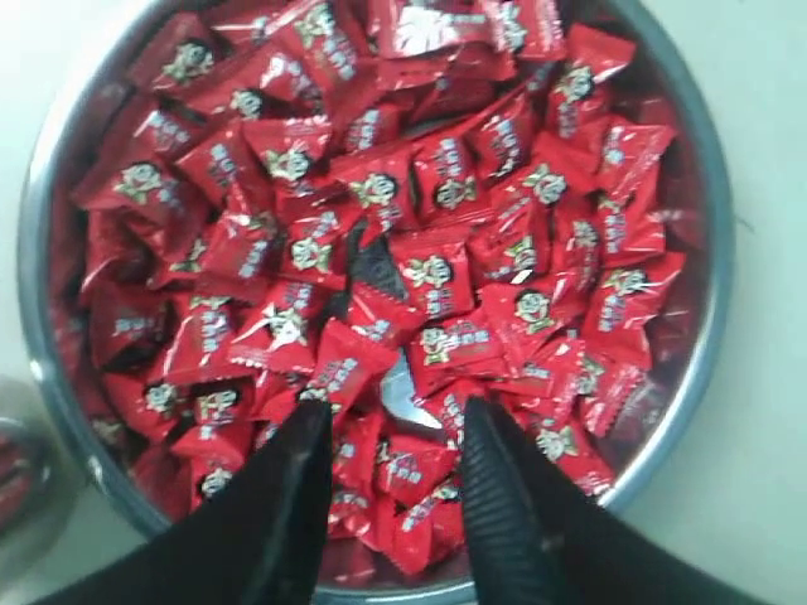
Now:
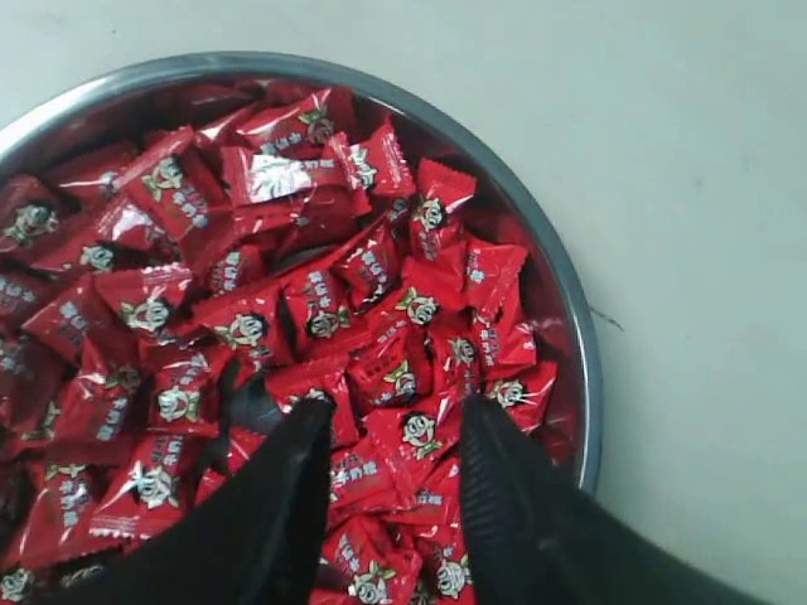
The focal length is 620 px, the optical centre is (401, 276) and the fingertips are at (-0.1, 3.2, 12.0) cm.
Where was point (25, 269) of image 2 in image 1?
[181, 108]
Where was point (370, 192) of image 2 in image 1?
[516, 55]
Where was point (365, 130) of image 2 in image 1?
out of view
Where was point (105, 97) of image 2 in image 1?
out of view
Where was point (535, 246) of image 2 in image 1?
[683, 128]
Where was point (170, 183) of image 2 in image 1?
[322, 30]
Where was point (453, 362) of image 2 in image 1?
[575, 244]
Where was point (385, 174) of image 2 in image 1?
[534, 36]
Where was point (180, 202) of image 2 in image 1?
[330, 50]
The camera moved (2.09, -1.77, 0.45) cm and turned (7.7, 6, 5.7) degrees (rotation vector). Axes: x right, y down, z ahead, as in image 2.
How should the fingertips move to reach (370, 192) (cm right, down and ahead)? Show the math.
Match in image 1: (516, 55)
Lens distortion: small
With the camera's turn undone = (516, 55) rotated by (-7.7, -6, -5.7) degrees = (430, 141)
Disparity in x = 430 − 370 = 60 px
Pixels from centre = 430 − 401 = 29 px
Depth = (focal length × move right − pixels from centre × move ahead) / disparity = (620 × 2.09 − 29 × 0.45) / 60 = (1295.8 − 13.05) / 60 = 1282.75 / 60 = 21.4 cm
Right of the camera = (x − centre x) × depth / focal length = (370 − 401) × 21.4 / 620 = -1.1 cm
Down from the camera = (y − centre y) × depth / focal length = (192 − 276) × 21.4 / 620 = -2.9 cm
Offset = (right, down, depth) − fingertips = (-1.1, -2.9, 21.4) − (-0.1, 3.2, 12.0) = (-1.0, -6.1, 9.4) cm
Between the fingers? no
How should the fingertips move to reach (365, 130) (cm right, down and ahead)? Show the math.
Match in image 1: out of view, so can't triangulate
Depth ≈ 22.3 cm
Right of the camera = (x − centre x) × depth / focal length = (365 − 401) × 22.3 / 620 = -1.3 cm
Down from the camera = (y − centre y) × depth / focal length = (130 − 276) × 22.3 / 620 = -5.3 cm
Offset = (right, down, depth) − fingertips = (-1.3, -5.3, 22.3) − (-0.1, 3.2, 12.0) = (-1.2, -8.5, 10.3) cm
Between the fingers? no
